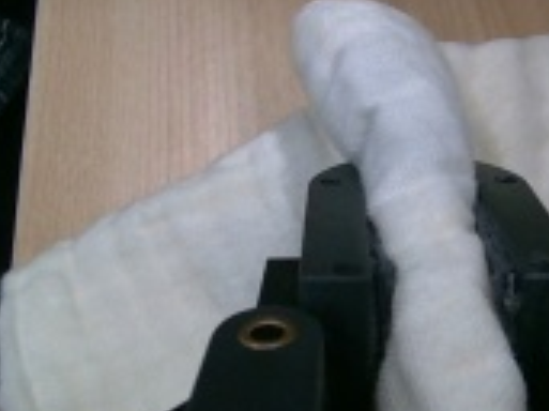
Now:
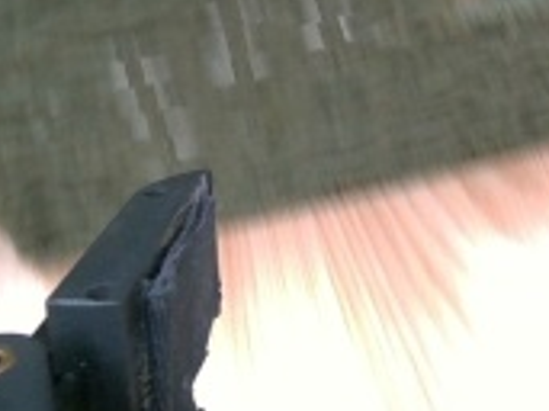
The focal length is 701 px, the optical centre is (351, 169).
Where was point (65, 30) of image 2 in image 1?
out of view
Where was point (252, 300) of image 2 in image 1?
out of view
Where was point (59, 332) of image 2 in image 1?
on the gripper
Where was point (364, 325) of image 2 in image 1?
out of view
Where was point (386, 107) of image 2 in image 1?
out of view
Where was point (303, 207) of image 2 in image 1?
out of view
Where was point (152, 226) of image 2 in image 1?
on the gripper
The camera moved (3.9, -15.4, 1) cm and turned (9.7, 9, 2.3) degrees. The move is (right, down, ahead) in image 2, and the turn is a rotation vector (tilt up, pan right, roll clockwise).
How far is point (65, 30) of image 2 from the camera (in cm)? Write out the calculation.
Match in image 1: out of view, so can't triangulate
Estimated depth ≈ 17.9 cm
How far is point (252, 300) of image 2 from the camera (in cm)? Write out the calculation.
Match in image 1: out of view, so can't triangulate
Estimated depth ≈ 23.2 cm
